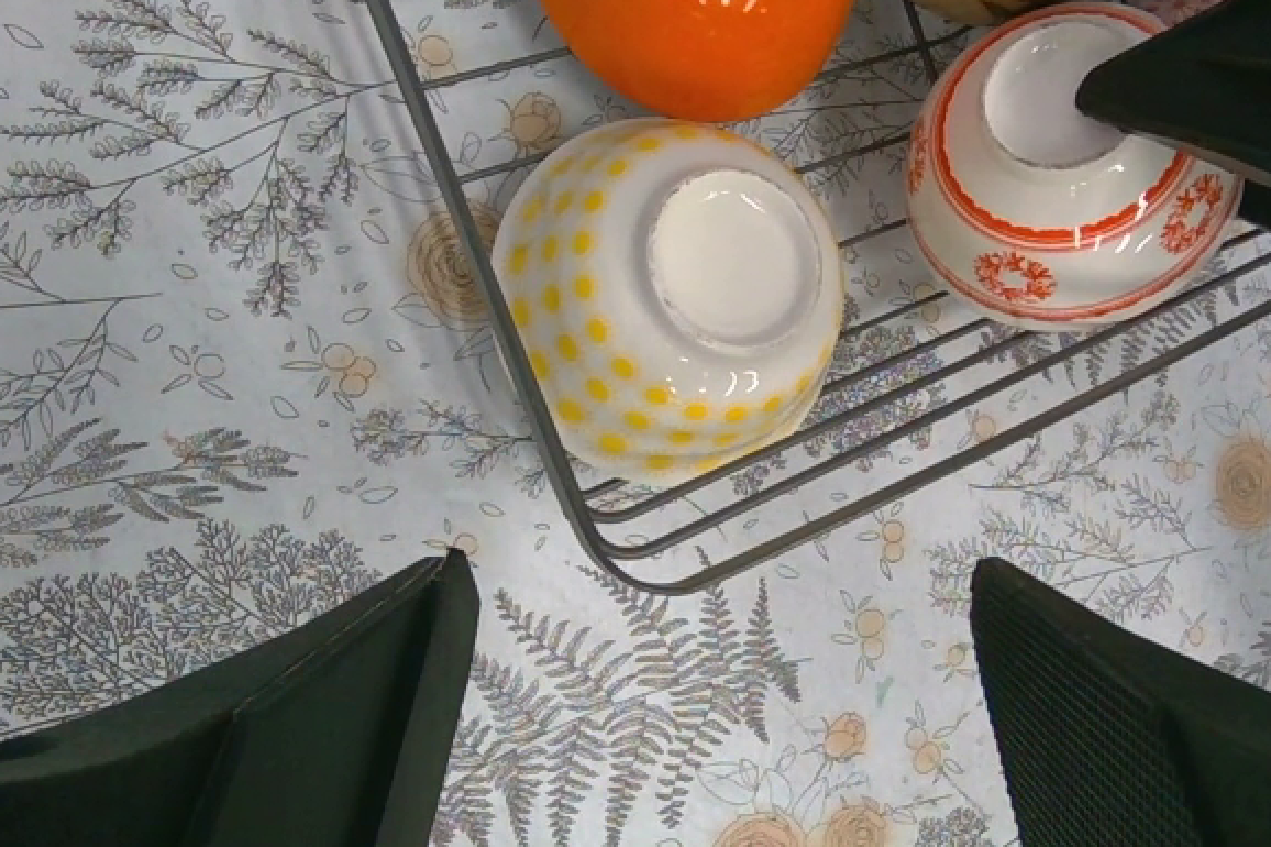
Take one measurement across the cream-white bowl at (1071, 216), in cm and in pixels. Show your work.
True size: about 9.9 cm
Edges: (988, 37), (1133, 313)
Size in the image = sqrt((1133 - 988)^2 + (313 - 37)^2) = 312 px
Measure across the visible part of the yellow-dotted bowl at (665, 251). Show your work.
True size: about 10.6 cm
Edges: (604, 127), (749, 450)
Size in the image = sqrt((749 - 604)^2 + (450 - 127)^2) = 354 px
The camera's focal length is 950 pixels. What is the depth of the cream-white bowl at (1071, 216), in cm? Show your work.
Distance from the camera = focal length * true size / size in the image = 950 * 9.9 / 312 = 30.1 cm
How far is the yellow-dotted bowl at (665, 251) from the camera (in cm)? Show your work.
Distance from the camera = focal length * true size / size in the image = 950 * 10.6 / 354 = 28.4 cm
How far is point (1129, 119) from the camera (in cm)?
26.4
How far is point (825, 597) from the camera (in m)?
0.361
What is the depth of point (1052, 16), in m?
0.288
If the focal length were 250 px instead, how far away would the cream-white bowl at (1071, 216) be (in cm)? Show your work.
Distance from the camera = focal length * true size / size in the image = 250 * 9.9 / 312 = 7.9 cm
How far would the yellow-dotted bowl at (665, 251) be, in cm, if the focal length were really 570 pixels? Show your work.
Distance from the camera = focal length * true size / size in the image = 570 * 10.6 / 354 = 17.1 cm
